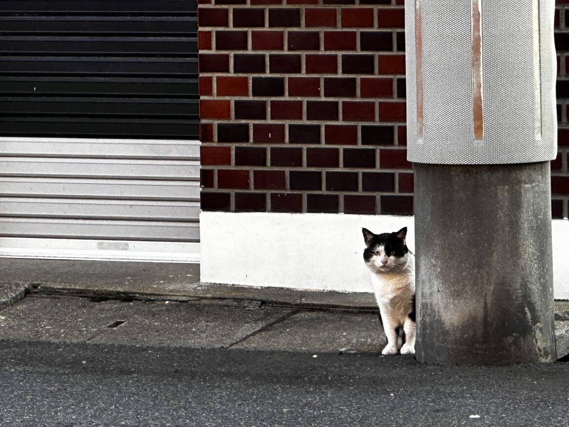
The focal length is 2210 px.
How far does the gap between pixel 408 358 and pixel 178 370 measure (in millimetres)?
1216

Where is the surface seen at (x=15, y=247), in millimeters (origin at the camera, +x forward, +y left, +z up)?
(17578, 2145, -272)

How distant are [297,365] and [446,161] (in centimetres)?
160

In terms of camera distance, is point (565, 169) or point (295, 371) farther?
point (565, 169)

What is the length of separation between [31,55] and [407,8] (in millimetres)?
6835

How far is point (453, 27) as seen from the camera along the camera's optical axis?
10462mm

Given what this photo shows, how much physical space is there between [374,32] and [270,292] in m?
1.90

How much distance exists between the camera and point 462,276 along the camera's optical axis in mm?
10799

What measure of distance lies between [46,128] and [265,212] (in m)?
2.86

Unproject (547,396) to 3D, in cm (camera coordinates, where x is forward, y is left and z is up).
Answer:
(1013, -121, -84)

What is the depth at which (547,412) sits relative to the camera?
973 cm

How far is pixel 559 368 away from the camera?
11.0 metres

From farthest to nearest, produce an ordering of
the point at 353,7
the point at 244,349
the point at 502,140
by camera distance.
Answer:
the point at 353,7 → the point at 244,349 → the point at 502,140

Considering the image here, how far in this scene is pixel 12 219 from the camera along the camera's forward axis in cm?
1759

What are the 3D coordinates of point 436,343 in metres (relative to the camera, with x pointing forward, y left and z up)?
(11.09, -0.76, -0.65)

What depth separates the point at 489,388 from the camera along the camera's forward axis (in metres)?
10.3

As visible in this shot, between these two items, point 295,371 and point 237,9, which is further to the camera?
point 237,9

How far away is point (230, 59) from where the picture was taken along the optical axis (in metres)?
15.0

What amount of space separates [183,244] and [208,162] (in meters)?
1.87

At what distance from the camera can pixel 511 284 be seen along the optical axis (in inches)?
423

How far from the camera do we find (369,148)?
48.6 ft

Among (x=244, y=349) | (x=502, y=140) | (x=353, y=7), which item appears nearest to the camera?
(x=502, y=140)

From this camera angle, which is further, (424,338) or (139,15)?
(139,15)
